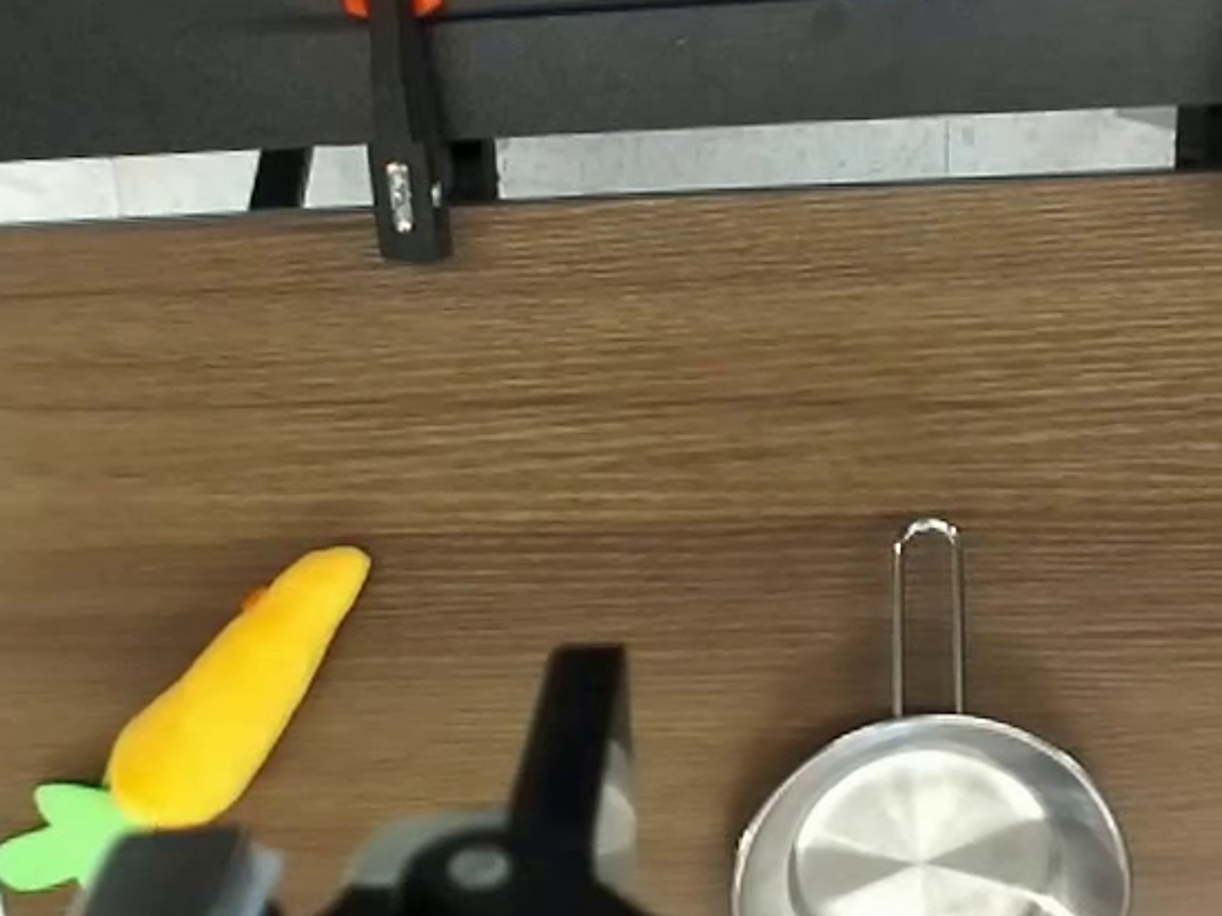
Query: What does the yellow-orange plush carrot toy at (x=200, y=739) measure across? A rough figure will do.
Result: 0.03 m
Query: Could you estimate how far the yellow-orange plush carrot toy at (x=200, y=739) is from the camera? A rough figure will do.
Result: 0.50 m
